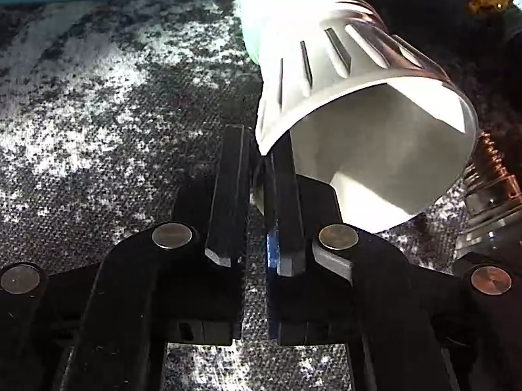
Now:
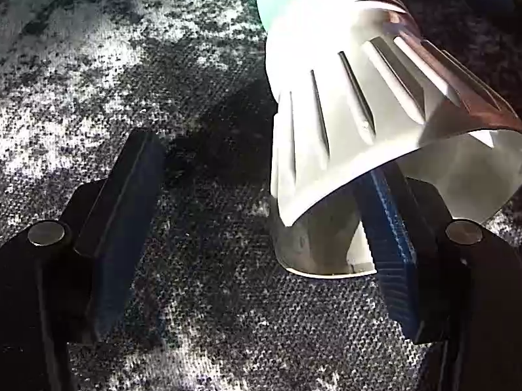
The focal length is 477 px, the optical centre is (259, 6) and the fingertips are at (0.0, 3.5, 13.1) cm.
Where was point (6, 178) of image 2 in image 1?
[35, 177]
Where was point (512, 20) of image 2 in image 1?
[459, 44]
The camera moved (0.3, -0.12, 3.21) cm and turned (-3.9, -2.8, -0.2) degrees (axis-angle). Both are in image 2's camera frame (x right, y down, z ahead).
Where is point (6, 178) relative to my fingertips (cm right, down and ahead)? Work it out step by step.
Same point in image 1: (35, 177)
Lens distortion: too large to triangulate
Depth ≈ 11.4 cm
Right of the camera ≈ -7.1 cm
Down from the camera ≈ 4.8 cm
From the fingertips = (right, down, depth) - fingertips = (-7.1, 4.8, 11.4) - (0.0, 3.5, 13.1) = (-7.1, 1.3, -1.7) cm
Between the fingers? no
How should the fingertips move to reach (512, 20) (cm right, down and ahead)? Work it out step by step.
Same point in image 1: (459, 44)
Lens distortion: too large to triangulate
Depth ≈ 16.2 cm
Right of the camera ≈ 9.6 cm
Down from the camera ≈ 0.5 cm
From the fingertips = (right, down, depth) - fingertips = (9.6, 0.5, 16.2) - (0.0, 3.5, 13.1) = (9.6, -3.0, 3.1) cm
Between the fingers? no
